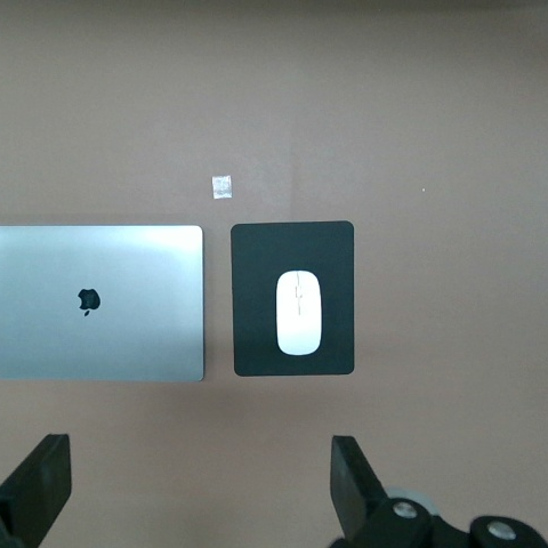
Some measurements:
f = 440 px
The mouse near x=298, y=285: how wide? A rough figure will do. About 6 centimetres, judging by the image.
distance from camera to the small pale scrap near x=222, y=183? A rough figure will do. 59 centimetres, roughly.
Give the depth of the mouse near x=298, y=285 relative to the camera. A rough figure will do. About 59 centimetres from the camera.
